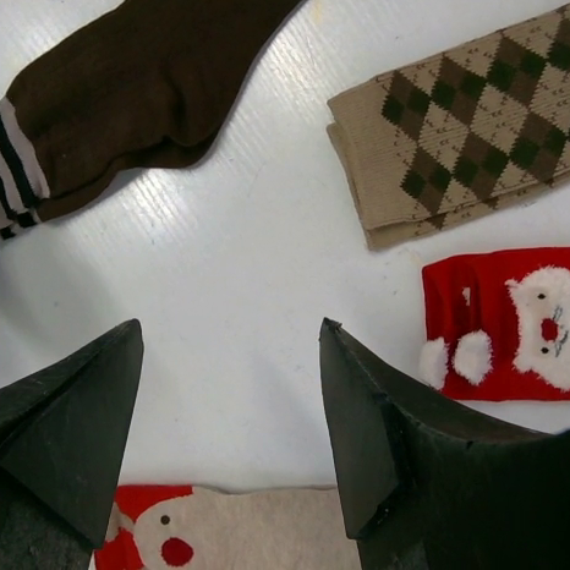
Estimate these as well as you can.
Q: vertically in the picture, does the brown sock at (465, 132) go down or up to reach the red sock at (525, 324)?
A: Down
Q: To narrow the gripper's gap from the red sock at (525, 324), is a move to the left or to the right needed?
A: Right
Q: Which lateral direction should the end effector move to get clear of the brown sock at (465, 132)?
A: Left
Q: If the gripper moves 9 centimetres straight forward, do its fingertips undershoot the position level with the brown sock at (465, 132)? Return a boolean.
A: True
